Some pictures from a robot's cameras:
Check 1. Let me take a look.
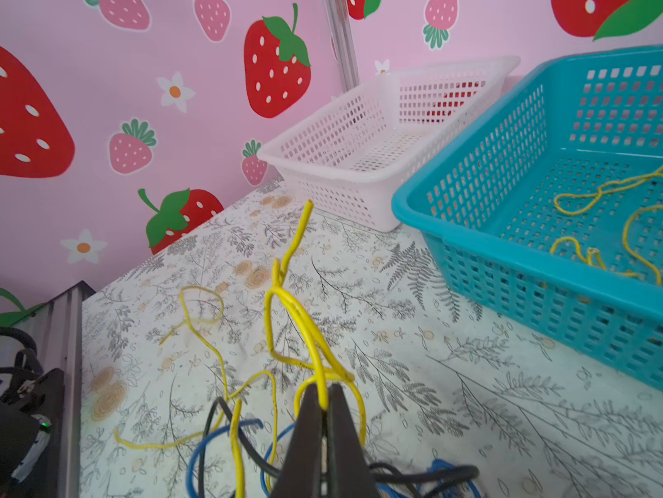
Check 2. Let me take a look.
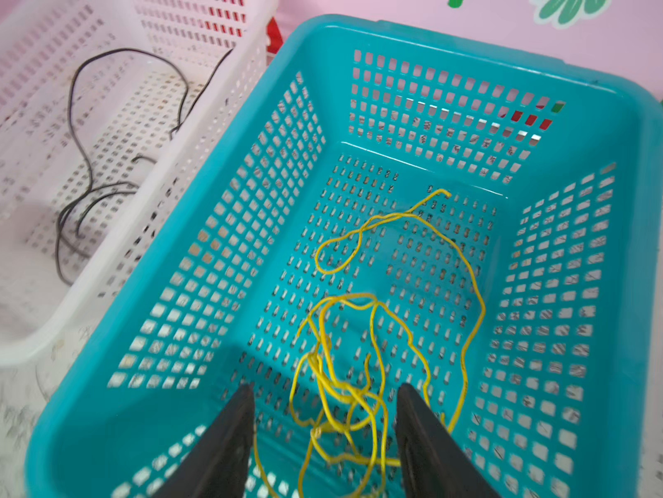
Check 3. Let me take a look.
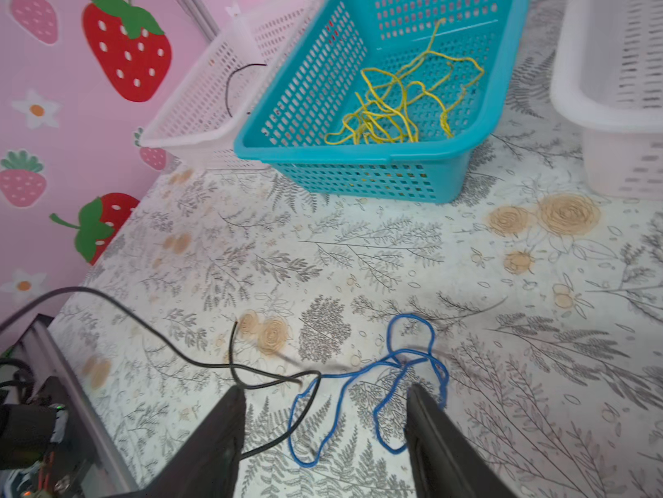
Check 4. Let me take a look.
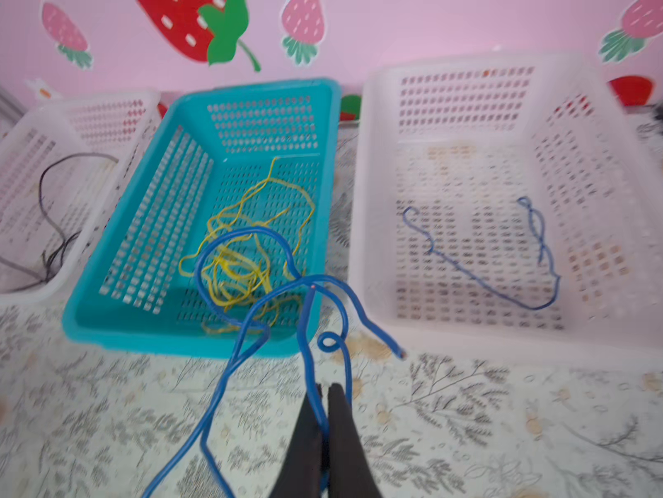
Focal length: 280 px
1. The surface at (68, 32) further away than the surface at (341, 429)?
Yes.
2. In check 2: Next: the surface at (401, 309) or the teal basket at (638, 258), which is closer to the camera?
The teal basket at (638, 258).
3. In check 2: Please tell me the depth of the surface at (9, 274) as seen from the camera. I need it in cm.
29 cm.
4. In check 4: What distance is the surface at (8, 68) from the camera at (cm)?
51 cm.
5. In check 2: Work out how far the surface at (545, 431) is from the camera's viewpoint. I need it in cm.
15 cm.
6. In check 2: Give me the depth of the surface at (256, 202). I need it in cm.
23 cm.
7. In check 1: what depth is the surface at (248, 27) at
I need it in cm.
54 cm.
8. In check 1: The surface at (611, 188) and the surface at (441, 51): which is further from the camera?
The surface at (441, 51).
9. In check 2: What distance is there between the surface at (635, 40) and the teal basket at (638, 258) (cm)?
19 cm.
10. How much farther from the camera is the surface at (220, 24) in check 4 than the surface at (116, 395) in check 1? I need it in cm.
11 cm.
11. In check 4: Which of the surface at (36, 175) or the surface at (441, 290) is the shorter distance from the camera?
The surface at (441, 290).
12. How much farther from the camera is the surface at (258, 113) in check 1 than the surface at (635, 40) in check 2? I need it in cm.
39 cm.
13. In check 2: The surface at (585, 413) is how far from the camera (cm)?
14 cm.
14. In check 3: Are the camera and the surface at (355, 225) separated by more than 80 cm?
No.
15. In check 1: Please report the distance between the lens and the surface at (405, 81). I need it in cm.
54 cm.
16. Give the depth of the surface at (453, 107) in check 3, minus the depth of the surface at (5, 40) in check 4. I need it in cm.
-15 cm.
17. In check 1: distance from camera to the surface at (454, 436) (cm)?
20 cm.
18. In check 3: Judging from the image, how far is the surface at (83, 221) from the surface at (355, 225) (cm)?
62 cm.
